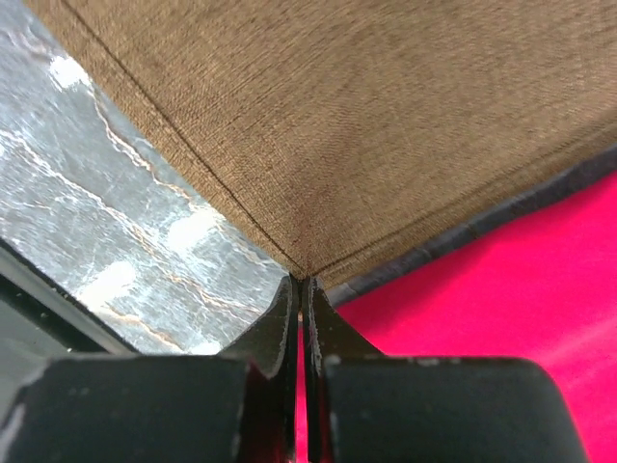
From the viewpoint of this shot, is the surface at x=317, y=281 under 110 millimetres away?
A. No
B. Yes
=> A.
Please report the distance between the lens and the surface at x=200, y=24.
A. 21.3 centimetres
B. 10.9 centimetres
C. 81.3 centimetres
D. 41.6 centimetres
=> B.
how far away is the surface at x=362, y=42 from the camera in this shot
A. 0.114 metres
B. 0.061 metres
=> A.
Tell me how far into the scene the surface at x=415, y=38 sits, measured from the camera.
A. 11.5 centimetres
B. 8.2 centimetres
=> A.
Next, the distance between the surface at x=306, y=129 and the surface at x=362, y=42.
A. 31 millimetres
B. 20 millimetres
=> A.
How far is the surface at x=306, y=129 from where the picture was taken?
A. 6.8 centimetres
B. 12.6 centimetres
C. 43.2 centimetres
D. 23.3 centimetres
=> B.
